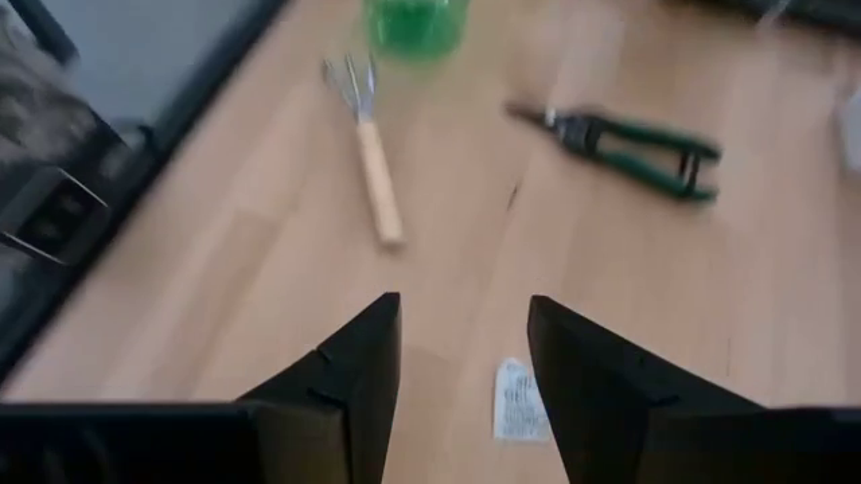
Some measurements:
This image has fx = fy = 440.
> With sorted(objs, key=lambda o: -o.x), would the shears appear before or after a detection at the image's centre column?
Before.
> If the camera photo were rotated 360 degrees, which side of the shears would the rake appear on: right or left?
Left.
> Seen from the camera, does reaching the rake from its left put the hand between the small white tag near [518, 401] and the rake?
No.
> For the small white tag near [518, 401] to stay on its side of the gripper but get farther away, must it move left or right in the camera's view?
Right.
